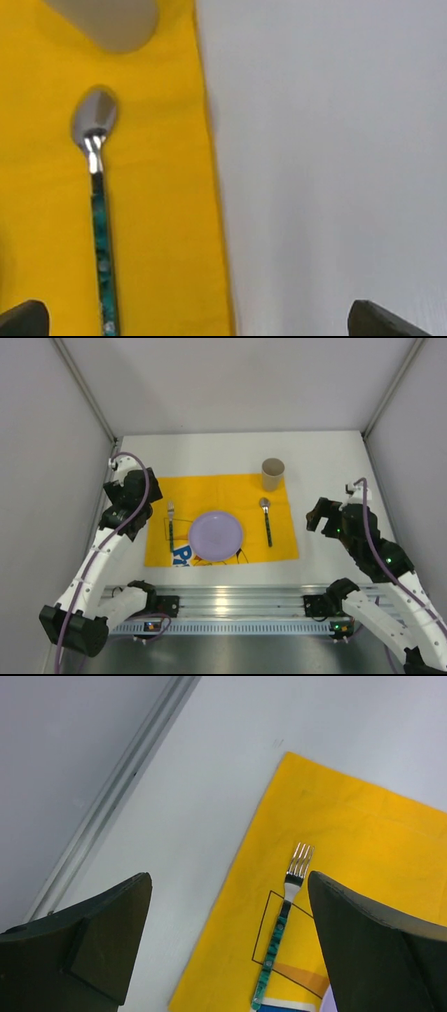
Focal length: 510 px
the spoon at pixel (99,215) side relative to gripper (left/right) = Left
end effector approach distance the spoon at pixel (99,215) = 7.3 inches
